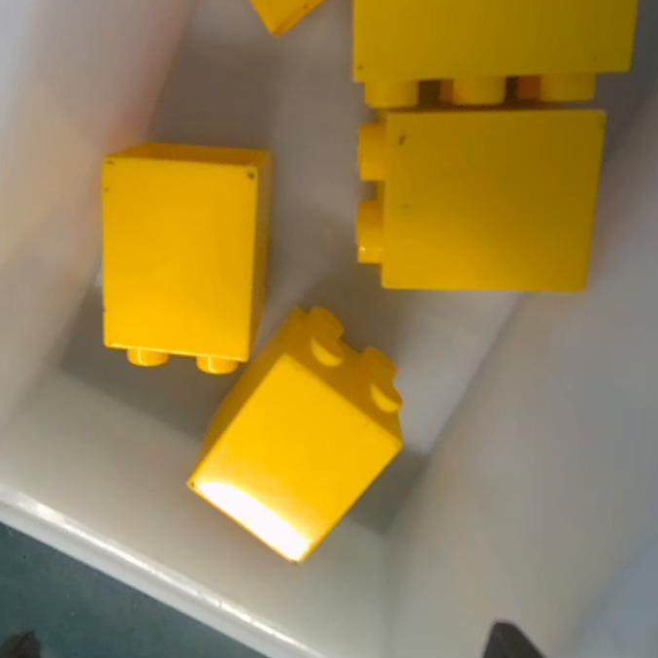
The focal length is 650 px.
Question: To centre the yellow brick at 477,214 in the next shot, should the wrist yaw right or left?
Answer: Right.

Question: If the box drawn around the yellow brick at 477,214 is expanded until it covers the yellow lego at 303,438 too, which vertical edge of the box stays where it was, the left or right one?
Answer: Right.

